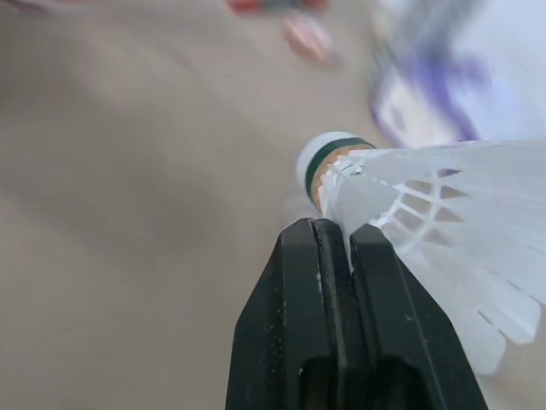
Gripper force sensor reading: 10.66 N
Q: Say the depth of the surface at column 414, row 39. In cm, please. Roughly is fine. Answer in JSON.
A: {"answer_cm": 37}
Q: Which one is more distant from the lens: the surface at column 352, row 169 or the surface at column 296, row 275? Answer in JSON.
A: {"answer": "surface at column 352, row 169"}
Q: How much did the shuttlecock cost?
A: The photo can't show that.
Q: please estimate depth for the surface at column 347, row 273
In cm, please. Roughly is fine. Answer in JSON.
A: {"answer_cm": 7}
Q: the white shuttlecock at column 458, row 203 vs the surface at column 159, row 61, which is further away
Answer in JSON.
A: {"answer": "surface at column 159, row 61"}
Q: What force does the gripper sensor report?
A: 10.66 N
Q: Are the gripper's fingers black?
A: Yes, they are black.
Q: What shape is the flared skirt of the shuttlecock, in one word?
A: Cone
